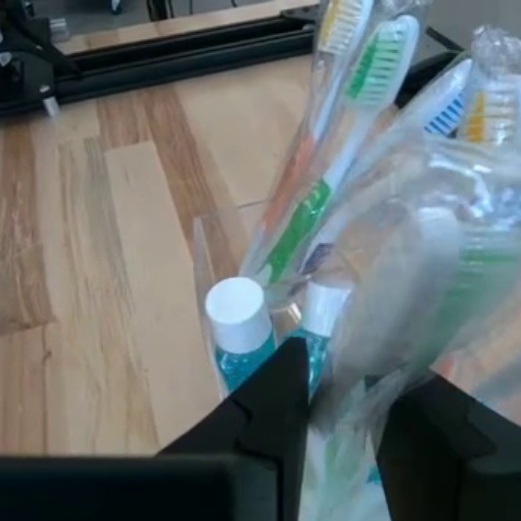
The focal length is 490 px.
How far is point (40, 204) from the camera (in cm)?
38.4
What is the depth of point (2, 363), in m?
0.284
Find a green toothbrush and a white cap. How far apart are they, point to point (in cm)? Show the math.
Green toothbrush: pixel (375, 82), depth ≈ 16.4 cm
White cap: pixel (237, 314), depth ≈ 18.0 cm
Offset across the image ≈ 9.2 cm
Depth offset = 18.0 - 16.4 = 1.6 cm
Distance = sqrt(offset across the image^2 + depth offset^2) = sqrt(9.2^2 + 1.6^2) = 9.3 cm
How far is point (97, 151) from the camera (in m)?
0.432
